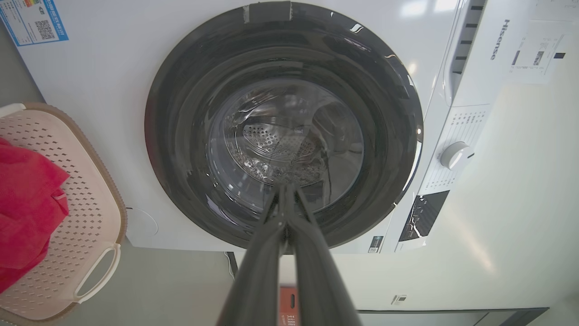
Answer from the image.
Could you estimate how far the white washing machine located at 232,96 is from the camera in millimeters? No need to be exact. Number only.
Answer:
398
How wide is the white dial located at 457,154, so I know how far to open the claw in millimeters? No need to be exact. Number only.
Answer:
55
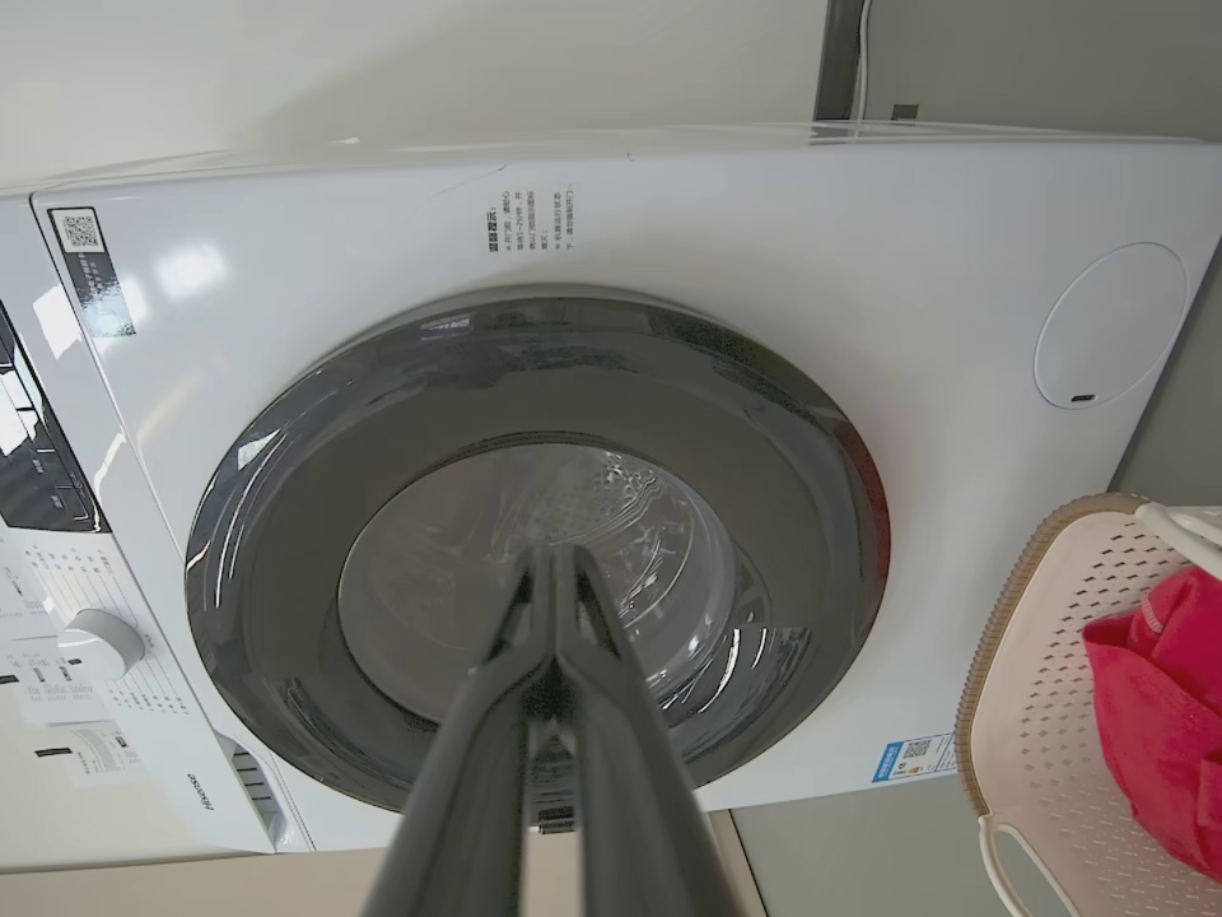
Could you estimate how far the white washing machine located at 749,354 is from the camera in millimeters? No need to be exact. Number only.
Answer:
355
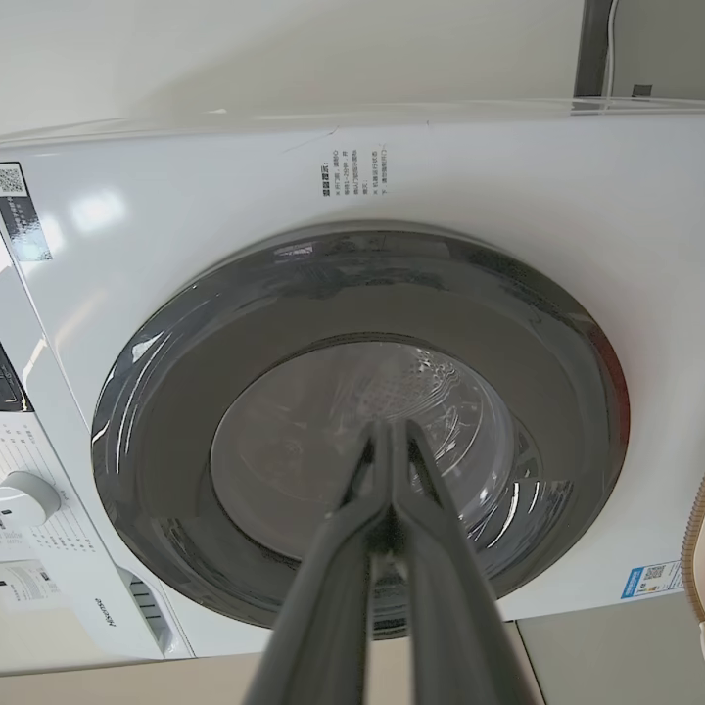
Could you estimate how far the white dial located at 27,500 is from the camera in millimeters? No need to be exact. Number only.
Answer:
477
